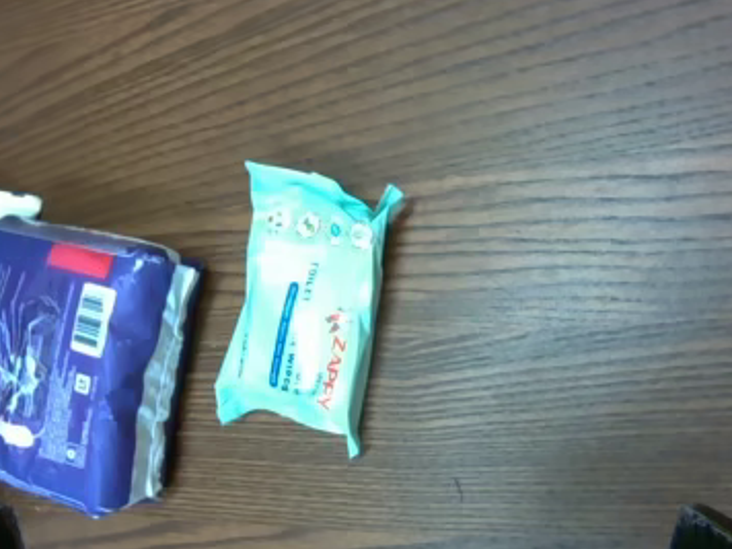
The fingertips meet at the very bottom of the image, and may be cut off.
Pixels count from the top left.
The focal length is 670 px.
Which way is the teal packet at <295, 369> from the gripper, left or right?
The teal packet at <295, 369>? left.

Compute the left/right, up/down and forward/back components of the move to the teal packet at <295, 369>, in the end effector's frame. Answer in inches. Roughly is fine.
Using the gripper's own axes, the move from the fingertips to the teal packet at <295, 369> is 1 in to the left, 3 in down and 8 in forward.

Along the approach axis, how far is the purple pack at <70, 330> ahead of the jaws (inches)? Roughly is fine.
8 in.

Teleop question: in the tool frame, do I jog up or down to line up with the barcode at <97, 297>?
To aim directly at the barcode at <97, 297>, the end effector must shift, in its own frame, down.

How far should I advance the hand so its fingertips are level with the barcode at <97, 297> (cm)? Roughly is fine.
About 21 cm along the axis.

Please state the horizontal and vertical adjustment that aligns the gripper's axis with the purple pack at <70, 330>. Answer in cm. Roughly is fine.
The in-plane displacement from the gripper axis to the purple pack at <70, 330> amounts to 13 cm to the left and 8 cm down.

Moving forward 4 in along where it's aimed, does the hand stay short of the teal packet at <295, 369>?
Yes

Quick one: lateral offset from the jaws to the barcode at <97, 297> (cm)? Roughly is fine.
Close to 12 cm to the left.

